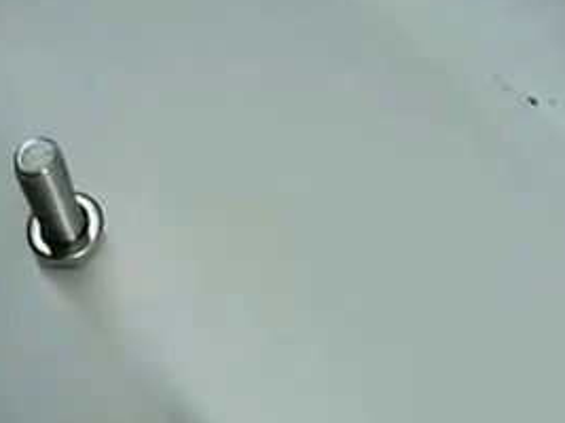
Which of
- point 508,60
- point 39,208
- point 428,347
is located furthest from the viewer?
point 508,60

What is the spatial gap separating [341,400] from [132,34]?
10.61 inches

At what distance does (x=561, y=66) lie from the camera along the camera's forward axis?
43.1 centimetres

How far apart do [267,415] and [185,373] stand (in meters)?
0.04

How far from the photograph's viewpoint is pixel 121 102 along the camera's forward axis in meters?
0.25

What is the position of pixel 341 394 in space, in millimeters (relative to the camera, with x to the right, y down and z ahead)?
(28, 80, 185)

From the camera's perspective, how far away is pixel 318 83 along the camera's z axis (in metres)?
0.29

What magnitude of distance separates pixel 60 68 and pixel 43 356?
19.0cm

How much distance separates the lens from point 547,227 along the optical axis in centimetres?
27.4

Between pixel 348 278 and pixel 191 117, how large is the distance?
127mm

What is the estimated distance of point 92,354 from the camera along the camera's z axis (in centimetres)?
17.1

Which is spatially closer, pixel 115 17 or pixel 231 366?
pixel 231 366

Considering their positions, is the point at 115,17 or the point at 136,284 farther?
the point at 115,17

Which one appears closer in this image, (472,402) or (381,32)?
(472,402)

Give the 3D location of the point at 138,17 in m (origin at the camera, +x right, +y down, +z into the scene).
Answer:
(-0.102, -0.149, 0.302)

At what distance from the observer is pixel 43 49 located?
0.882ft

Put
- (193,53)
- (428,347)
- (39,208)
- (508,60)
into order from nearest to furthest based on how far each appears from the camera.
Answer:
(39,208)
(428,347)
(193,53)
(508,60)

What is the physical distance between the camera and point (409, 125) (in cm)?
29.1

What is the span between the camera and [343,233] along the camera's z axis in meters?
0.23

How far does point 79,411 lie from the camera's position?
0.513 feet

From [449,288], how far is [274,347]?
0.339 ft

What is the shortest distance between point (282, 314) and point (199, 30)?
0.704ft

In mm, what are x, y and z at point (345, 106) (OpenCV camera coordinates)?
(42, -69, 286)
